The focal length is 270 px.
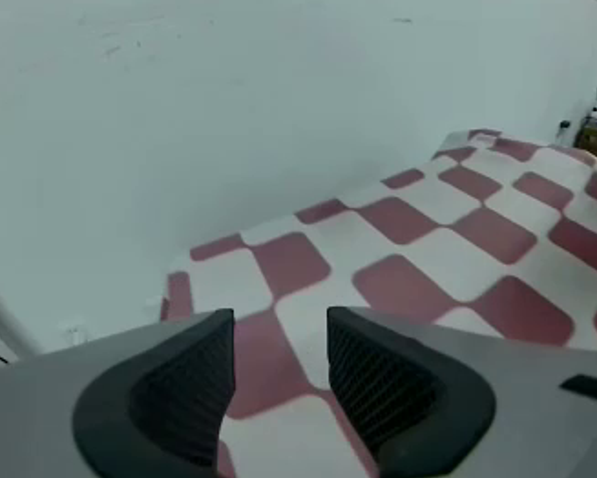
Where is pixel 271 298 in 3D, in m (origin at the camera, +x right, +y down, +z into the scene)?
(-0.025, 0.055, 0.255)

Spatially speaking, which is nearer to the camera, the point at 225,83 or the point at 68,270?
the point at 225,83

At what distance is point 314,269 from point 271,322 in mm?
69

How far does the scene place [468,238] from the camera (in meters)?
0.275

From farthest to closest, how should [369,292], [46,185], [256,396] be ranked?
1. [46,185]
2. [369,292]
3. [256,396]

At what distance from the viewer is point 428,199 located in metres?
0.334

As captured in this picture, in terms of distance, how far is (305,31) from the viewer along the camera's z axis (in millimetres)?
464

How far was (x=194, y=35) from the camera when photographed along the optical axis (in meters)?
0.387

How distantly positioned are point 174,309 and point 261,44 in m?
0.492

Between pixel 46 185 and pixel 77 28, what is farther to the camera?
pixel 46 185

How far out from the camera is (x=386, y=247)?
286 mm

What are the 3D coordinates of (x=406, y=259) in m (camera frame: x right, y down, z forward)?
(0.106, 0.023, 0.268)

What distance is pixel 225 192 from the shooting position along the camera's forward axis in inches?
23.21

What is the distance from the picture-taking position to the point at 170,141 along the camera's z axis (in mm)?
480

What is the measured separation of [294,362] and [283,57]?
53.6 centimetres

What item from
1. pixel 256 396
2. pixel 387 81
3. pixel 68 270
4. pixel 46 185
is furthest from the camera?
pixel 387 81

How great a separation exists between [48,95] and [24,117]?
6.5cm

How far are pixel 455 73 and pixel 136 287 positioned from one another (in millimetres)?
1093

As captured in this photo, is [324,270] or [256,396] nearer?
[256,396]

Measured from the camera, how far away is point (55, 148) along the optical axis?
1.270 feet

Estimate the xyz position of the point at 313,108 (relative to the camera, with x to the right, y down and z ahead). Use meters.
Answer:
(0.036, -0.291, 0.567)

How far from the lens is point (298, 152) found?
0.612m

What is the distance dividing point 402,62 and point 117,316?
1008mm
